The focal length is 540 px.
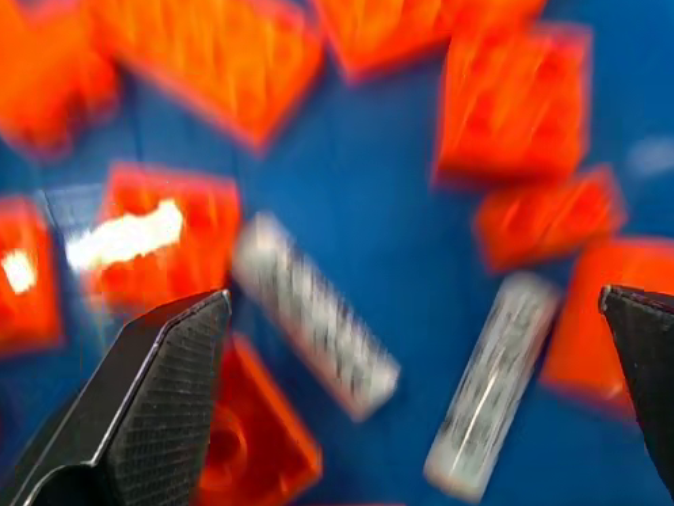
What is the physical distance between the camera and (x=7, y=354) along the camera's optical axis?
120mm

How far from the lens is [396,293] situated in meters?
0.13

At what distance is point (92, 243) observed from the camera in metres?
0.13

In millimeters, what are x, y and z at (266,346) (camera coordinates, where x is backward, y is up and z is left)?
(-126, -22, 17)

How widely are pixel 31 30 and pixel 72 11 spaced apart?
11 millimetres

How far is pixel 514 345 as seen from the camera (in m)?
0.13

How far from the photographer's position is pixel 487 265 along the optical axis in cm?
13.5

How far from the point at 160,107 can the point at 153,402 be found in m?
0.09

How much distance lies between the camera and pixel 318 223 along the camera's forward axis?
13.5 centimetres

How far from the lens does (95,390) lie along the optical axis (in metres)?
0.07

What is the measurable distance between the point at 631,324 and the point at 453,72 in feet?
0.23

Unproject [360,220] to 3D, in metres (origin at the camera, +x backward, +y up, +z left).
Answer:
(-0.136, 0.008, -0.006)

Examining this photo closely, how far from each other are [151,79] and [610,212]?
0.12 meters

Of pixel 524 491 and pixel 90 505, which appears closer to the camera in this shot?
pixel 90 505

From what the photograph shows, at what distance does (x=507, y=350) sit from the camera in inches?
4.98

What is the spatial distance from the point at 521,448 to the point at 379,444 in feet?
0.11

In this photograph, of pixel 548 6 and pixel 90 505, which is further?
pixel 548 6

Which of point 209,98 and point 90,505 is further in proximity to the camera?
point 209,98

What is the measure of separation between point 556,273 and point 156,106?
109 mm

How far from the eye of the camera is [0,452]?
4.54 inches

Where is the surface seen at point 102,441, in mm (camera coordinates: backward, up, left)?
(-58, -21, 26)
